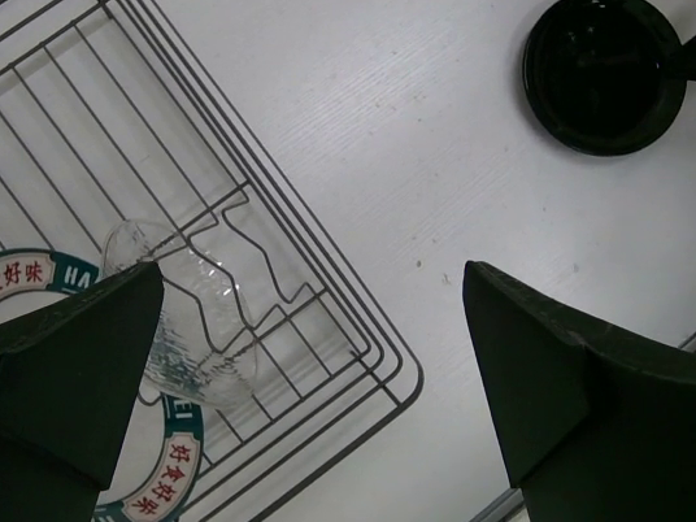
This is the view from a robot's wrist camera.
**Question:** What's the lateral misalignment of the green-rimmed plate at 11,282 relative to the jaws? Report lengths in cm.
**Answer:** 19.8 cm left, approximately.

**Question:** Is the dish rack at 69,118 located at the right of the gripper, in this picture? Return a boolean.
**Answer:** false

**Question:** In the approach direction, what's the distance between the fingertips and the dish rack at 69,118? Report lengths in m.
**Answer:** That'd be 0.255 m.

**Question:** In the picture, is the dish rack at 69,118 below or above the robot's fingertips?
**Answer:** In the picture, the dish rack at 69,118 is above the robot's fingertips.

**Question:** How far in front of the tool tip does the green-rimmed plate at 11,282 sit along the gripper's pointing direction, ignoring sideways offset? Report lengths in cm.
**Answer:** 9.1 cm or so.

